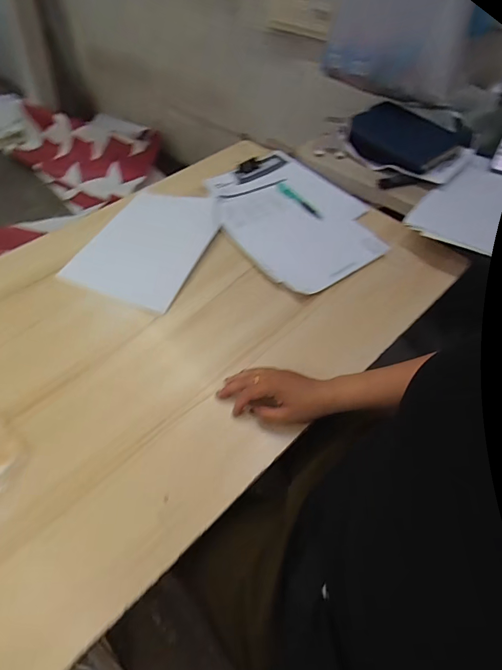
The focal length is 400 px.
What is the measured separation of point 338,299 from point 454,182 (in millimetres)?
340

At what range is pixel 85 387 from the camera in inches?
22.61

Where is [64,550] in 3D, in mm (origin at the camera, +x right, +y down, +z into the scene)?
(-207, 239, 445)

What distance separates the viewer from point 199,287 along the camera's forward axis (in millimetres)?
679

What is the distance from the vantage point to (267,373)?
549 mm

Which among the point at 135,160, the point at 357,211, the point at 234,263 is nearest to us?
the point at 234,263

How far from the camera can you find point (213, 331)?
2.074ft

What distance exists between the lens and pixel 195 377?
1.925ft

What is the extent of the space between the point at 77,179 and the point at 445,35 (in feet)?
6.500

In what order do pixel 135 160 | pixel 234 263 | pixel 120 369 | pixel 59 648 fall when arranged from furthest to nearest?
1. pixel 135 160
2. pixel 234 263
3. pixel 120 369
4. pixel 59 648

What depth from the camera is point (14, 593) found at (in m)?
0.416

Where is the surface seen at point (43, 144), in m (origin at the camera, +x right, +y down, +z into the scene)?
(-1.197, -1.096, 2.314)

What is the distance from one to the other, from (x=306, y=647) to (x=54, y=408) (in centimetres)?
41.3

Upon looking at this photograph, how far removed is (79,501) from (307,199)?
65.8cm

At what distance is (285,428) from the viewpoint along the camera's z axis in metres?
0.536

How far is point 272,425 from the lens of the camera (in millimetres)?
528

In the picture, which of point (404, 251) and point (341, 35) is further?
point (341, 35)

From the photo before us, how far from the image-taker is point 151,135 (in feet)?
7.664

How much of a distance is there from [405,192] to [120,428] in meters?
0.671

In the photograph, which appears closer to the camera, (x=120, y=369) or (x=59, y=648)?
(x=59, y=648)

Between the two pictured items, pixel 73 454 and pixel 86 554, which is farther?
pixel 73 454

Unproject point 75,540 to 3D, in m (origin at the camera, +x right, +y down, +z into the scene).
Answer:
(-0.199, 0.232, 0.452)

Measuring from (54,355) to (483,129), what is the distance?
3.011ft
